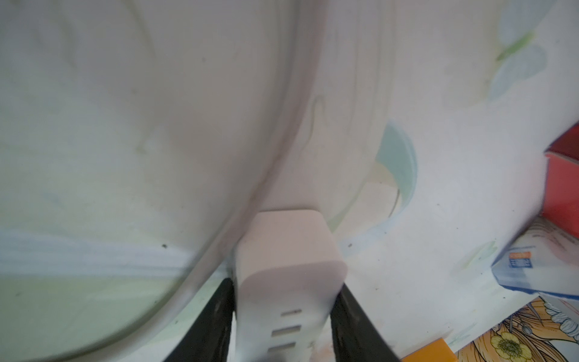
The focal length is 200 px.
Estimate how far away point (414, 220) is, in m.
0.124
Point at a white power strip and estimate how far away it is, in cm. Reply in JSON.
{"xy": [290, 265], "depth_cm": 6.7}
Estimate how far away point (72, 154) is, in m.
0.054
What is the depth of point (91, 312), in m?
0.083
